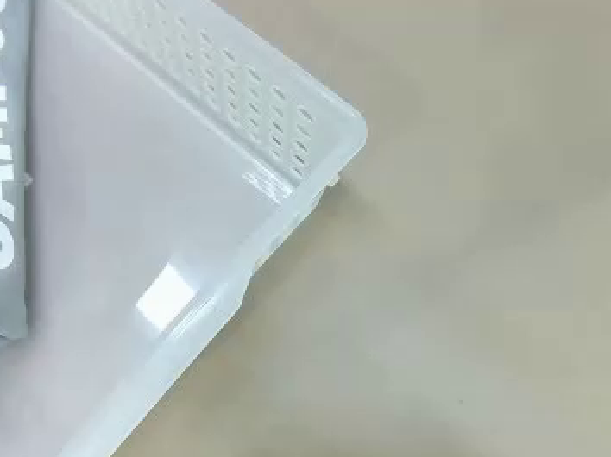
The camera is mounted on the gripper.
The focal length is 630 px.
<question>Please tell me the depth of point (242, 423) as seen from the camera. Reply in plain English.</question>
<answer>Judging by eye, point (242, 423) is 24.4 cm from the camera.</answer>
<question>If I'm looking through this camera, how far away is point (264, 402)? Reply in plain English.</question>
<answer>In this image, the depth of point (264, 402) is roughly 24.7 cm.</answer>
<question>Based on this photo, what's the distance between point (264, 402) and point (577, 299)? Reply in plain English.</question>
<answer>Measured point to point, point (264, 402) and point (577, 299) are 14.6 cm apart.</answer>
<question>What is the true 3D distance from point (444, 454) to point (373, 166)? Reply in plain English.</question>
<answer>Point (373, 166) lies at a distance from point (444, 454) of about 12.9 cm.</answer>
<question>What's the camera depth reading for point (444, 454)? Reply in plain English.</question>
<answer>The depth of point (444, 454) is 24.2 cm.</answer>
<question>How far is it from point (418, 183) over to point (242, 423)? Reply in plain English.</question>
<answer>The actual distance between point (418, 183) and point (242, 423) is close to 12.9 cm.</answer>
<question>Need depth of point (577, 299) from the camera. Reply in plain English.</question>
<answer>The z-distance from the camera to point (577, 299) is 26.2 cm.</answer>
